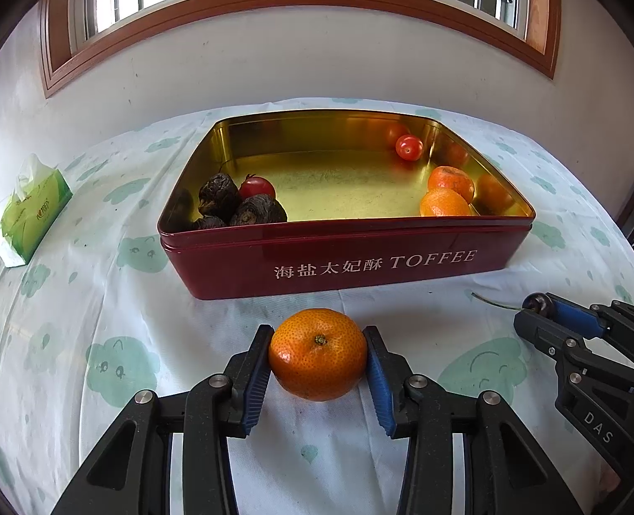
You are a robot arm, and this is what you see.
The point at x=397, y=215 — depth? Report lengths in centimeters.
approximately 19.4 cm
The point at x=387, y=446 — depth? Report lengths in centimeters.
approximately 9.0 cm
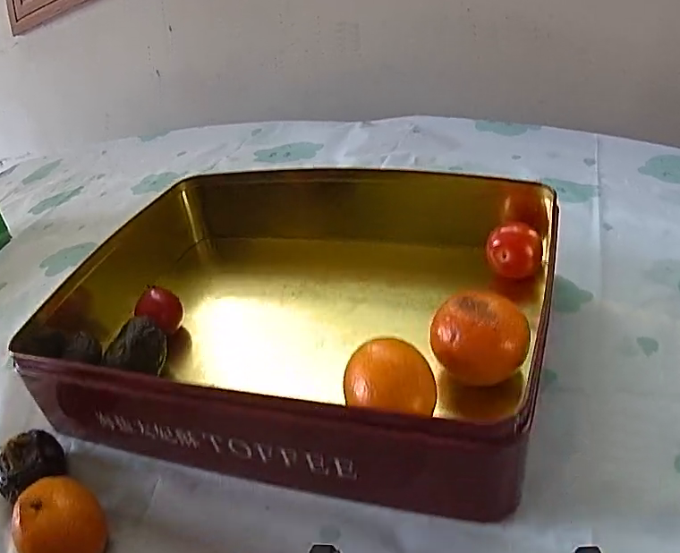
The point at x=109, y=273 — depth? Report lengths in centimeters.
approximately 30.3 cm
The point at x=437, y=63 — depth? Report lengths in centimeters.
approximately 61.4 cm
